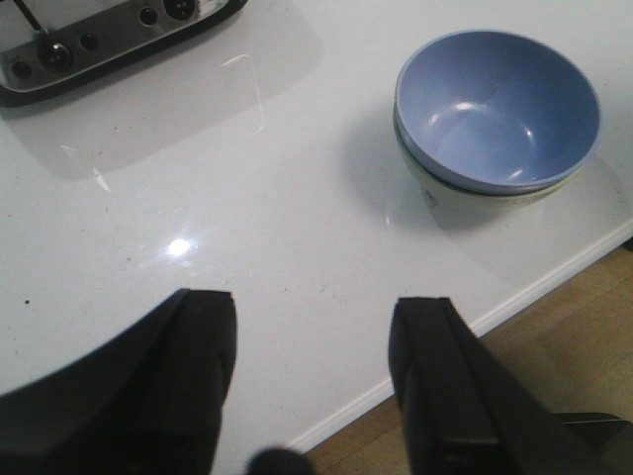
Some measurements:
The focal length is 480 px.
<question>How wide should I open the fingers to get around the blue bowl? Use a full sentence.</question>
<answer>Measured across, the blue bowl comes to 13.1 cm.</answer>
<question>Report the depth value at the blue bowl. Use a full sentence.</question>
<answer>The depth at the blue bowl is 37.7 cm.</answer>
